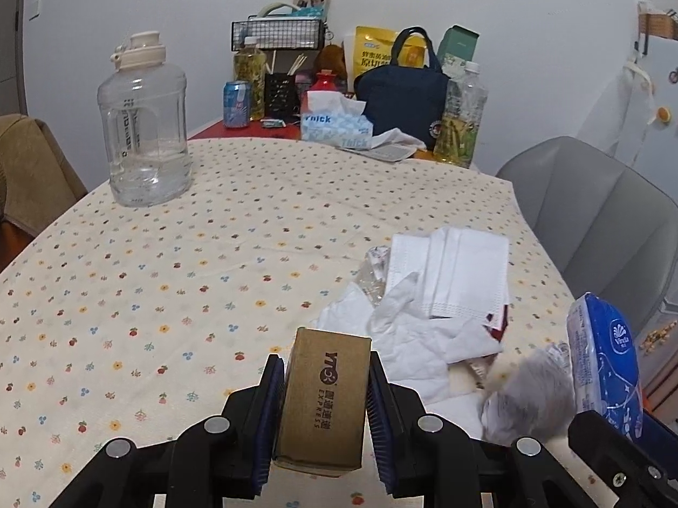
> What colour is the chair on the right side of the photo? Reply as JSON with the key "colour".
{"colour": "grey"}
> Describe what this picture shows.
A black gripper holds a small cardboard box above a round table with a patterned cloth, with tissues, bottles, a bag and other household items on and around it.
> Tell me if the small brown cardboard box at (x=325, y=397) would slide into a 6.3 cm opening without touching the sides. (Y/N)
Y
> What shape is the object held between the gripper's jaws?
It is a rectangular block shape.
